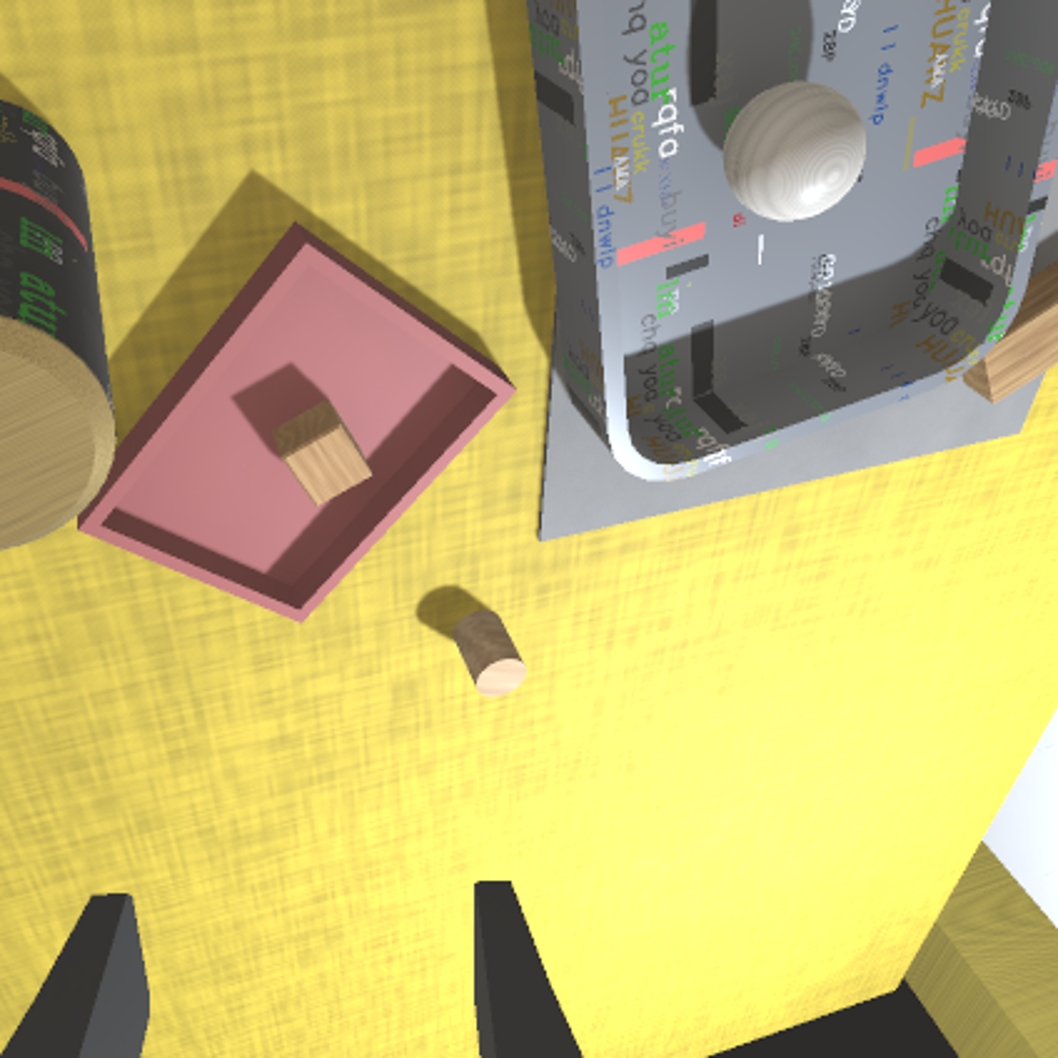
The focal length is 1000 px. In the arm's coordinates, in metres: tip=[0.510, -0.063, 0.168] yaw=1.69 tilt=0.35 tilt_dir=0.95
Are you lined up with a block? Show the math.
Block: pixel (320, 452)
Going straight down, the gripper lands at: (128, 154)
Gap right in the picture: about 0.045 m
Gap up in the picture: about -0.103 m
Picture right, in the arm's axes = (cos(yaw), sin(yaw)) = (cos(1.69), sin(1.69)) = (-0.119, 0.993)
Picture up, in the arm's axes = (-sin(yaw), cos(yaw)) = (-0.993, -0.119)
Move = gap right * picture right + gap up * picture up = 0.045 * (-0.119, 0.993) + (-0.103) * (-0.993, -0.119) = (0.097, 0.057) m
Target = tip + move = (0.510, -0.063) + (0.097, 0.057) = (0.607, -0.006) m
Length of the move = sqrt(0.097^2 + 0.057^2) = 0.113 m
Lined up (within 0.02 m)? 0.113 >= 0.02, so no
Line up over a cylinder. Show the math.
Cylinder: pixel (490, 652)
Going straight down, the gripper lands at: (128, 154)
Gap right in the picture: about 0.110 m
Gap up in the picture: about -0.222 m
Picture right, in the arm's axes = (cos(yaw), sin(yaw)) = (cos(1.69), sin(1.69)) = (-0.119, 0.993)
Picture up, in the arm's axes = (-sin(yaw), cos(yaw)) = (-0.993, -0.119)
Move = gap right * picture right + gap up * picture up = 0.110 * (-0.119, 0.993) + (-0.222) * (-0.993, -0.119) = (0.207, 0.136) m
Target = tip + move = (0.510, -0.063) + (0.207, 0.136) = (0.717, 0.073) m
Length of the move = sqrt(0.207^2 + 0.136^2) = 0.248 m
Already lined up (within 0.02 m)? 0.248 >= 0.02, so no
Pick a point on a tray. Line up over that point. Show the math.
Tray: pixel (290, 368)
Going straight down, the gripper lands at: (128, 154)
Gap right in the picture: about 0.040 m
Gap up in the picture: about -0.078 m
Picture right, in the arm's axes = (cos(yaw), sin(yaw)) = (cos(1.69), sin(1.69)) = (-0.119, 0.993)
Picture up, in the arm's axes = (-sin(yaw), cos(yaw)) = (-0.993, -0.119)
Move = gap right * picture right + gap up * picture up = 0.040 * (-0.119, 0.993) + (-0.078) * (-0.993, -0.119) = (0.073, 0.049) m
Target = tip + move = (0.510, -0.063) + (0.073, 0.049) = (0.583, -0.014) m
Length of the move = sqrt(0.073^2 + 0.049^2) = 0.088 m
Already lined up (within 0.02 m)? 0.088 >= 0.02, so no
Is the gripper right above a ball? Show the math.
Ball: pixel (794, 150)
Going straight down, the gripper lands at: (128, 154)
Gap right in the picture: about 0.193 m
Gap up in the picture: about -0.008 m
Picture right, in the arm's axes = (cos(yaw), sin(yaw)) = (cos(1.69), sin(1.69)) = (-0.119, 0.993)
Picture up, in the arm's axes = (-sin(yaw), cos(yaw)) = (-0.993, -0.119)
Move = gap right * picture right + gap up * picture up = 0.193 * (-0.119, 0.993) + (-0.008) * (-0.993, -0.119) = (-0.015, 0.193) m
Target = tip + move = (0.510, -0.063) + (-0.015, 0.193) = (0.495, 0.130) m
Length of the move = sqrt((-0.015)^2 + 0.193^2) = 0.194 m
Lined up (within 0.02 m)? 0.194 >= 0.02, so no
